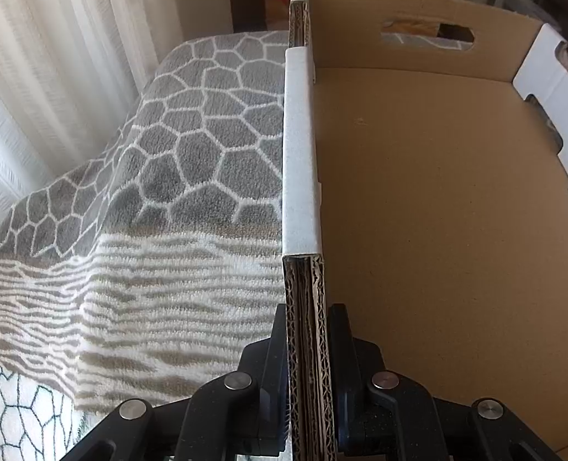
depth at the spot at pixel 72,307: 17.3 centimetres.
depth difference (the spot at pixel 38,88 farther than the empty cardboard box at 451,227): 7.8 centimetres.
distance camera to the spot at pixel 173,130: 19.3 centimetres.
